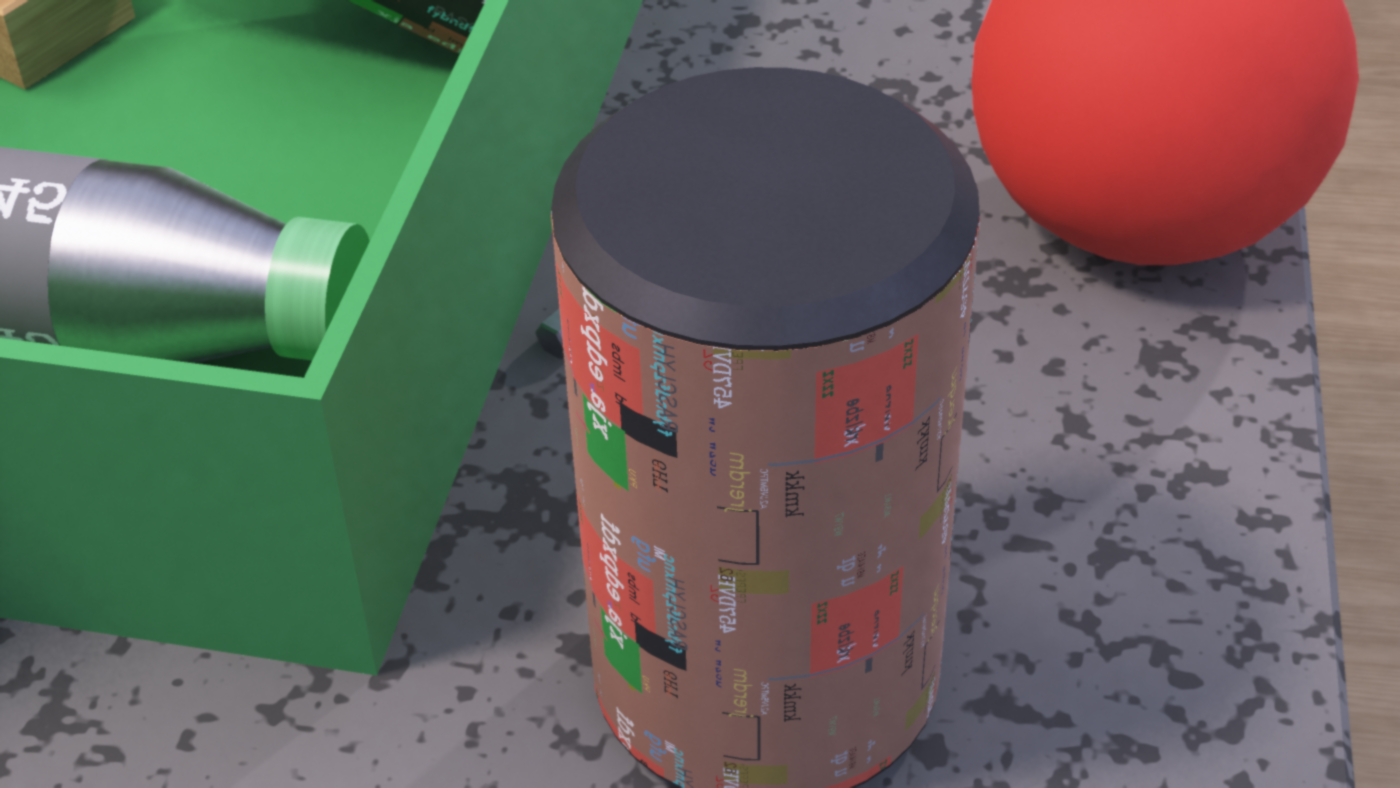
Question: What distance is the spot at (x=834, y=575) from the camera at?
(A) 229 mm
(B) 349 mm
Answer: (B) 349 mm

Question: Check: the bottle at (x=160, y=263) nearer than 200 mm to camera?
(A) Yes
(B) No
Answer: (B) No

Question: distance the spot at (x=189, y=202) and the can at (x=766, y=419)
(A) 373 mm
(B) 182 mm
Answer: (B) 182 mm

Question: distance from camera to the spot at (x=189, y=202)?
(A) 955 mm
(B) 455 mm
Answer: (B) 455 mm

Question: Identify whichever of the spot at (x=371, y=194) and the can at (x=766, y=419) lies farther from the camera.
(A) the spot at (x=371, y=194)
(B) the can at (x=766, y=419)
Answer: (A) the spot at (x=371, y=194)

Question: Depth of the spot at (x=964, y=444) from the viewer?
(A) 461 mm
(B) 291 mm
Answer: (A) 461 mm

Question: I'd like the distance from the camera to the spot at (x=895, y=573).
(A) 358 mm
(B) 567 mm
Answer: (A) 358 mm

